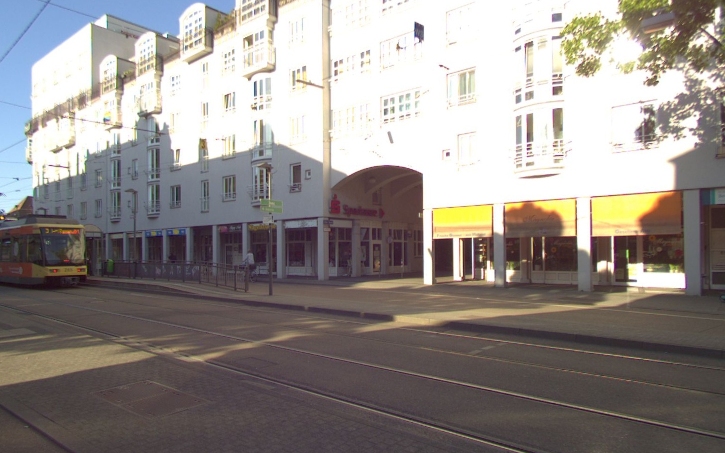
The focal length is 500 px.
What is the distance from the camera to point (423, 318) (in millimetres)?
10853

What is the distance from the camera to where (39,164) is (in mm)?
54894

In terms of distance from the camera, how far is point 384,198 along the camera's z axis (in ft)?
104

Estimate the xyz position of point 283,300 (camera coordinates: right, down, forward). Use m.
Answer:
(-2.49, 2.24, 15.29)

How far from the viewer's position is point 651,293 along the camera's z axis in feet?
57.6

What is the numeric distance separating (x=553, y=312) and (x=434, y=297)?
5.45 m

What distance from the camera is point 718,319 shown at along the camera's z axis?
11670 mm

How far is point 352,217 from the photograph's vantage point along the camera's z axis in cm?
2927

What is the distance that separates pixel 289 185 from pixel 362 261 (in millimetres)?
6567

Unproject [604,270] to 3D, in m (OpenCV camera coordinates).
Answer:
(10.00, 1.78, 21.18)

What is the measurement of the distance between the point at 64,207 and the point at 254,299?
1730 inches

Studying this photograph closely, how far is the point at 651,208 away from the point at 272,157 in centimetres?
1996

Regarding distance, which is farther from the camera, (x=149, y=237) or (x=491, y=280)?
(x=149, y=237)

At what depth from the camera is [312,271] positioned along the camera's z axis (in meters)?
31.6

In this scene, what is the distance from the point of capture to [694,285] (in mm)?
19500

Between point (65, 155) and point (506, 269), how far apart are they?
156 feet

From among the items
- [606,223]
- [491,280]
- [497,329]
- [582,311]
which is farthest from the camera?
[491,280]

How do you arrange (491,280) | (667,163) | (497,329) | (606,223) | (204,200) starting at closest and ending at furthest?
(497,329) < (667,163) < (606,223) < (491,280) < (204,200)

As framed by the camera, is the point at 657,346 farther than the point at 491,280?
No

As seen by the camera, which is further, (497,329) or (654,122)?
(654,122)

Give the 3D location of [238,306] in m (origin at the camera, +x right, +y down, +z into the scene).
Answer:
(-3.76, 2.35, 14.72)

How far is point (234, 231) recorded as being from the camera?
3250cm

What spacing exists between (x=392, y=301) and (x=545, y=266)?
33.5ft
